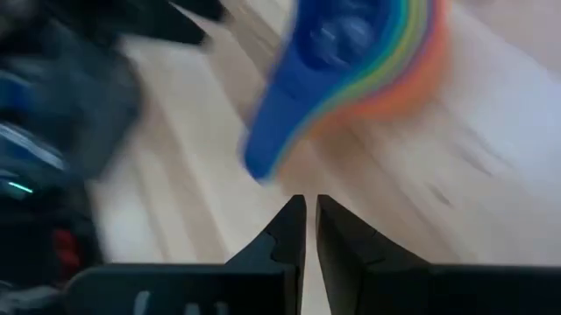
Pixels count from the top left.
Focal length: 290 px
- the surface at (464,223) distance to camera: 15.7 cm
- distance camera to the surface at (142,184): 36.0 cm
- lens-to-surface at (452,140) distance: 16.5 cm
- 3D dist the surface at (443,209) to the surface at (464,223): 1.2 cm
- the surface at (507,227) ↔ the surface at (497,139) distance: 4.6 cm
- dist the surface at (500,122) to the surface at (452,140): 2.4 cm
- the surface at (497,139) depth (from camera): 15.2 cm
